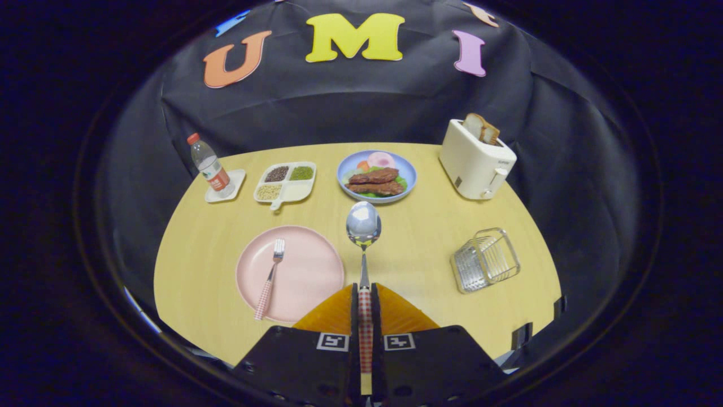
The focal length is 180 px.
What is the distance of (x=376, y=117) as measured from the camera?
2.105 feet

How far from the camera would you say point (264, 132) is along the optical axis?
61.2 centimetres

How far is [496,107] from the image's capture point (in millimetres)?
561

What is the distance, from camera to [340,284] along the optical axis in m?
0.275

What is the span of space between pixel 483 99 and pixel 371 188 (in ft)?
2.416

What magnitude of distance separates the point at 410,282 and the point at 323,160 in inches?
17.96

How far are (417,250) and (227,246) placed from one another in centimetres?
42.5

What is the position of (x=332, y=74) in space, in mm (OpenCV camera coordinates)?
(-120, -546, 465)

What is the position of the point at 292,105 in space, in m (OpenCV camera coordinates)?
(-0.281, -0.449, 0.545)

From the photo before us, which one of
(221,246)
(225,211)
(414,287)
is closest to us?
(414,287)

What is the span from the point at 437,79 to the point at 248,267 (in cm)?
89.8

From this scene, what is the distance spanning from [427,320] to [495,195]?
553mm

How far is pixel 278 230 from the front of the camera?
335 millimetres

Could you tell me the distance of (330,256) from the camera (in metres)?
0.318

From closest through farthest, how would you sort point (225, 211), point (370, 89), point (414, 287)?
1. point (414, 287)
2. point (225, 211)
3. point (370, 89)

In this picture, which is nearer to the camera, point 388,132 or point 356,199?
point 356,199

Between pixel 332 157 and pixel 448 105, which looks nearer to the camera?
pixel 332 157

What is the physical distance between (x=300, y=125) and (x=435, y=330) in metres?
0.778

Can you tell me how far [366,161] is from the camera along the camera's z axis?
51.1 centimetres

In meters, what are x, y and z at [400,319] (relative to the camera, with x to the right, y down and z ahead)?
(0.019, 0.072, 0.082)

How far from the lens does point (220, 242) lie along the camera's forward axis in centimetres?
32.5

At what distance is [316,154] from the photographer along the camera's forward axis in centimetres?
56.4

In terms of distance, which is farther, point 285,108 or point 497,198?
point 285,108
